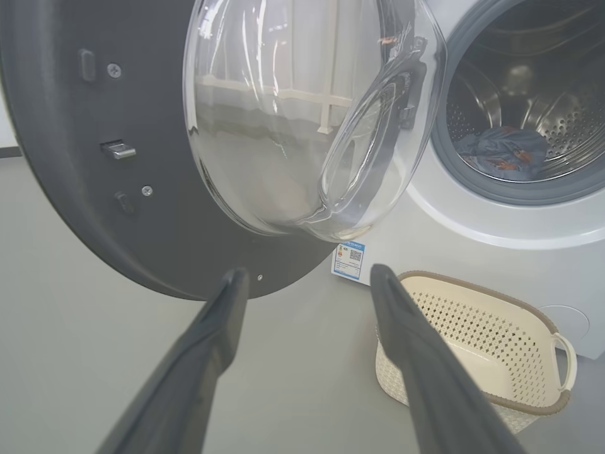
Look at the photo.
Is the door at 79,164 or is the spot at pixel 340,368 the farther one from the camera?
the spot at pixel 340,368
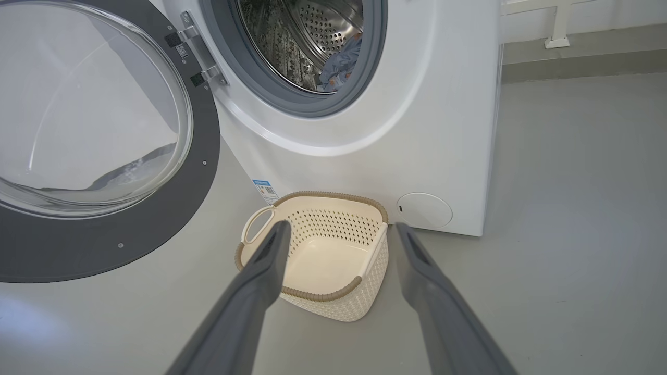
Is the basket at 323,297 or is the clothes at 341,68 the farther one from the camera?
the clothes
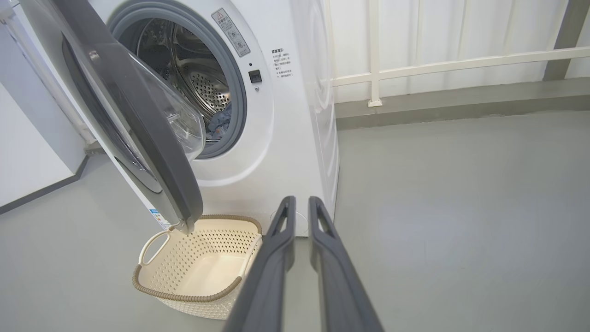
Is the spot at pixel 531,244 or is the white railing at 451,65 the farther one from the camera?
the white railing at 451,65
